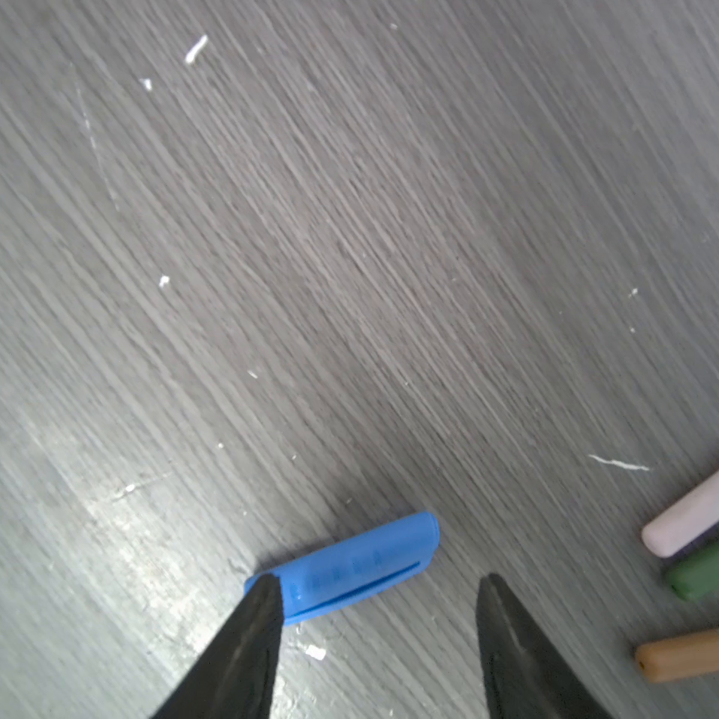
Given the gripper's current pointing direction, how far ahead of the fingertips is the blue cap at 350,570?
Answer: Close to 0.7 inches.
